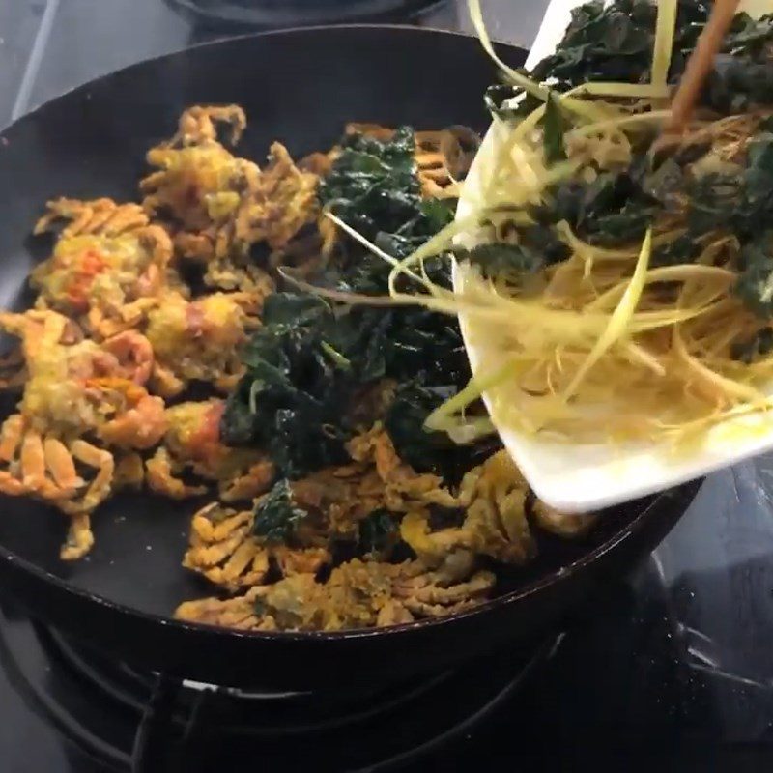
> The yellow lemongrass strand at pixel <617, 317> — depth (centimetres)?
Approx. 49.3 cm
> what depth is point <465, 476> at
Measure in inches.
Approx. 23.2 in
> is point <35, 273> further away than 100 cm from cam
No
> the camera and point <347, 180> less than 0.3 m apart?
No
